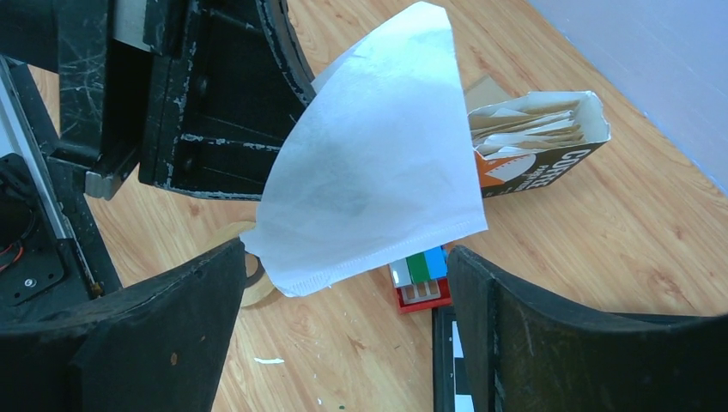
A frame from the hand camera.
1. depth of the surface at (x=270, y=109)
(Unit: m) Roughly is fine.
0.13m
2. So how far away from us is the surface at (x=263, y=209) in this picture, in m? Roughly is fine.
0.15m
3. From where this photo was taken, how far away is the surface at (x=203, y=249), in m? Roughly is fine.
0.46m
4. Please report the distance between the lens and the surface at (x=664, y=39). (Unit: m) Roughly is fine.
0.44m
5. Depth to the surface at (x=308, y=119), please. (Unit: m) Roughly is fine.
0.13m
6. In the actual world, the surface at (x=308, y=119) is how far from the surface at (x=263, y=209), in m? Roughly is fine.
0.04m
